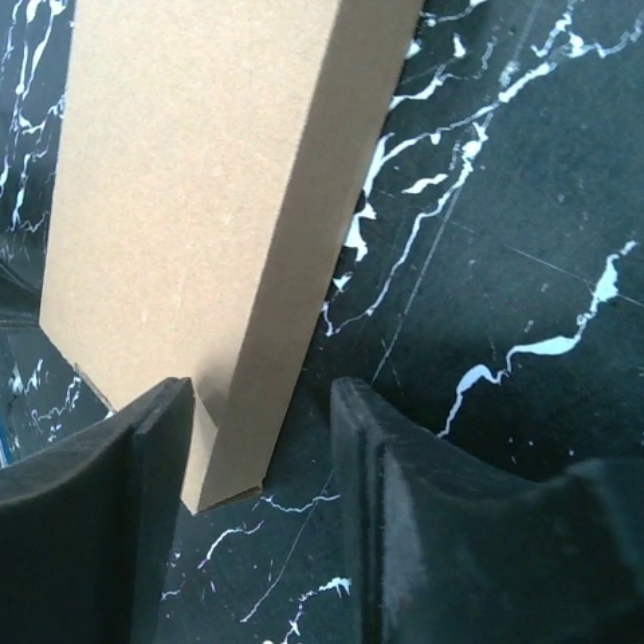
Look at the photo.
Q1. quick check: the paper box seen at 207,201 left or right of the tool tip
A1. Left

Q2. Along the approach direction, how far is the paper box past the fingertips?
A2. 3.8 cm

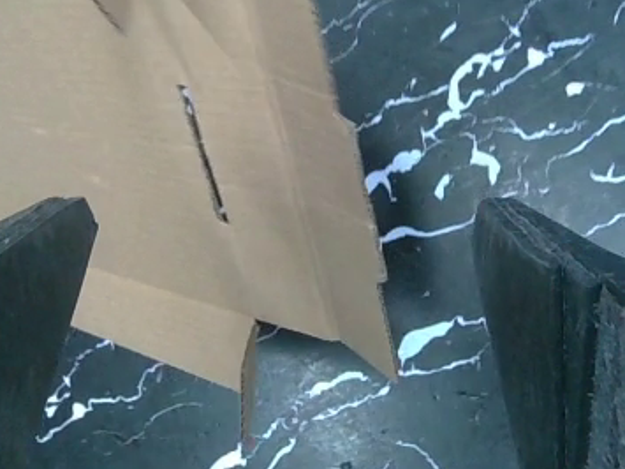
Q3. quick check: the sheet seen at 66,76 left or right of the tool tip
A3. Left

Q4. Along the approach direction, how far is the sheet seen at 66,76 past the fingertips?
A4. 8.3 cm

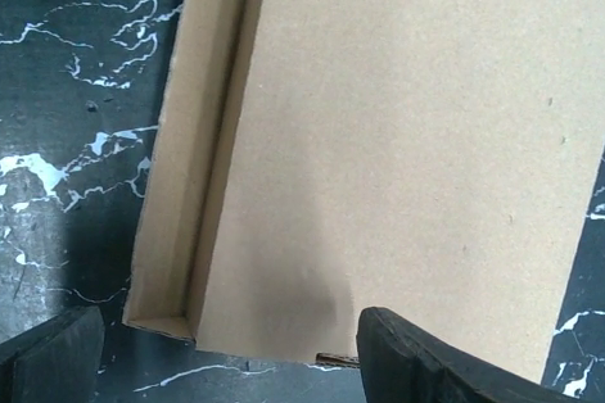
Q5. quick check: the box seen at 420,113 left or right of the tool tip
A5. Right

Q6. Along the approach direction, how far is the box seen at 420,113 past the fingertips?
A6. 5.5 cm

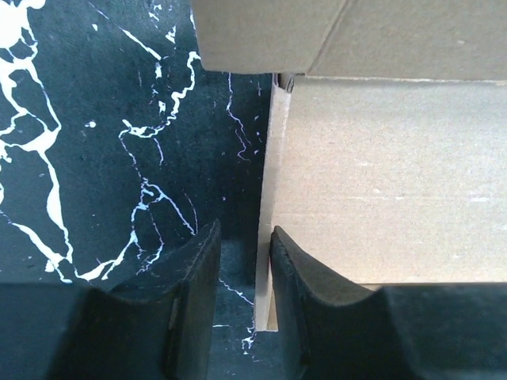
Q7. quick check: the box seen at 396,174 left or right of the tool tip
A7. Right

Q8. Along the approach direction, how far is the box seen at 396,174 past the fingertips?
A8. 2.6 cm

